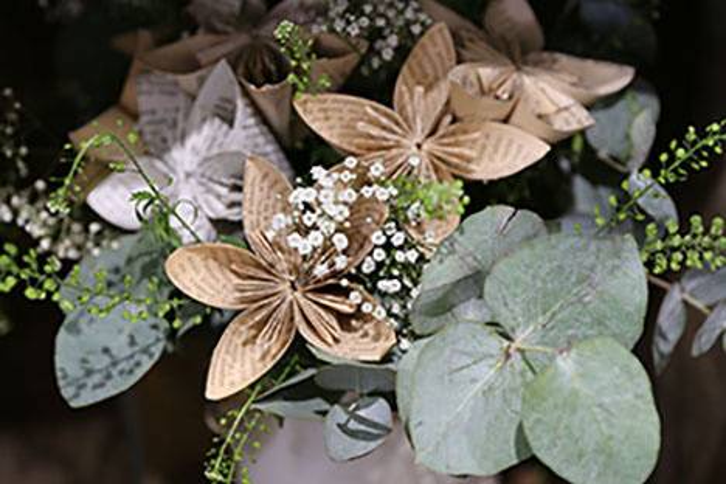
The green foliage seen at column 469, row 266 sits 23.2 inches from the camera.
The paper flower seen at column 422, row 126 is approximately 3.6 inches in width.
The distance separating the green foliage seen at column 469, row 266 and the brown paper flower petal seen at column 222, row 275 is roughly 3.5 inches.
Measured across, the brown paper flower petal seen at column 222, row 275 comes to 0.9 inches.
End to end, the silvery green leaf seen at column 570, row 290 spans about 2.2 inches.
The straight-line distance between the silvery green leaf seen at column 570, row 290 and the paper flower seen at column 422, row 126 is 3.9 inches.
